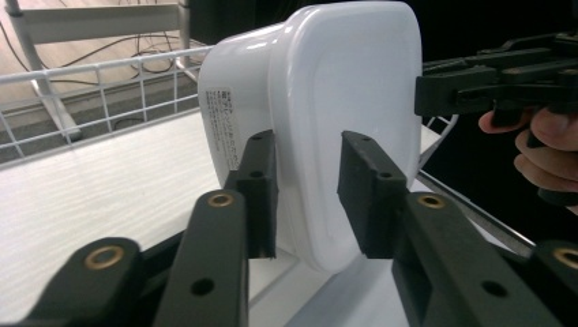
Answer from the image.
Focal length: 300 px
1. Guess how far the spot at pixel <210, 198> is from the lens. Use a full sentence.
The spot at pixel <210, 198> has a depth from the camera of 7.4 centimetres.
2. How far apart, point to point, are the spot at pixel <210, 198> and the spot at pixel <381, 89>? Use a full sentence.
In the real scene, the spot at pixel <210, 198> and the spot at pixel <381, 89> are separated by 13.0 centimetres, point to point.
3. Looking at this photo, what's the depth of the spot at pixel <56, 240>? Use a full sentence.
The spot at pixel <56, 240> appears at a camera distance of 15.0 centimetres.
4. Find the depth of the spot at pixel <443, 76>. Use a full sentence.
Relative to the camera, the spot at pixel <443, 76> sits at a depth of 16.6 centimetres.
5. Which is further off, the spot at pixel <265, 284> or the spot at pixel <529, 119>? Use a full sentence.
Checking the spot at pixel <265, 284> against the spot at pixel <529, 119>, the farther from the camera turns out to be the spot at pixel <529, 119>.
6. Looking at this photo, what's the depth of the spot at pixel <381, 89>? Use a full sentence.
The range from the camera to the spot at pixel <381, 89> is 16.9 centimetres.
7. Quick one: depth of the spot at pixel <374, 19>? Tell me briefly.
The spot at pixel <374, 19> sits 14.8 centimetres from the camera.
